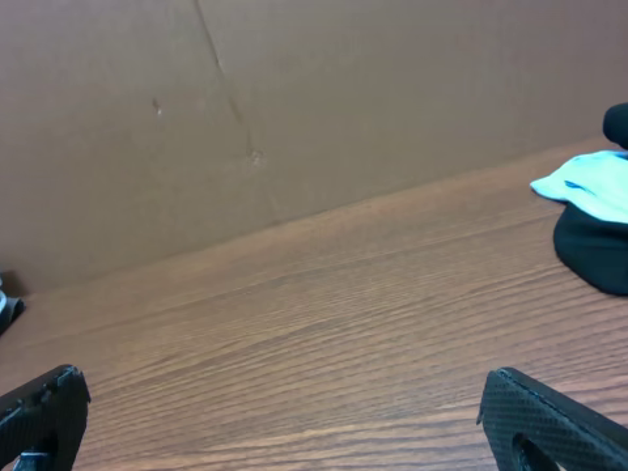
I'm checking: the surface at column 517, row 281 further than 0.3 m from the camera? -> yes
